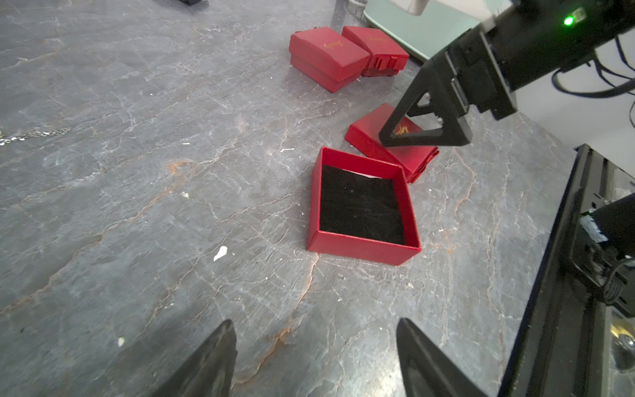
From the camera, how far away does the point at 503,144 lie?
36.8 centimetres

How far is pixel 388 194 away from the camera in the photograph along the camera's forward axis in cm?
21.4

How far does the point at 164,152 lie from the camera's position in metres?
0.19

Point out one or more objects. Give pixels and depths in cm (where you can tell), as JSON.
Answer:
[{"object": "bare table", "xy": [138, 205], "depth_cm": 15.9}, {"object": "necklace", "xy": [33, 134]}, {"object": "open box", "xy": [362, 205], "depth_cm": 20.2}]

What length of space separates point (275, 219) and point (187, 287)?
0.240 ft

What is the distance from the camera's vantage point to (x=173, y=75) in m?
0.24

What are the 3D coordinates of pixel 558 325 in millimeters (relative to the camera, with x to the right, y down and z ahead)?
(217, 104, 198)

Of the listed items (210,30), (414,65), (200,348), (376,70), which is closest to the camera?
(200,348)

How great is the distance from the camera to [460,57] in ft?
0.55

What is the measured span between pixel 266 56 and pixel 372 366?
1.173 feet

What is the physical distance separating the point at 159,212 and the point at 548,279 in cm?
36.2

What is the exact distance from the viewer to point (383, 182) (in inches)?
8.66

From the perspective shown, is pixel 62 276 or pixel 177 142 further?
pixel 177 142

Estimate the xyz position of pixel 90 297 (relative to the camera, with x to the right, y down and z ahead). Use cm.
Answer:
(-12.7, 5.1, 12.5)

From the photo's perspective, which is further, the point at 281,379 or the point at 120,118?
the point at 120,118

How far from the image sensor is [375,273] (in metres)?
0.18

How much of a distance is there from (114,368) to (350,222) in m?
0.17

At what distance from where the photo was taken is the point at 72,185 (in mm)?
155
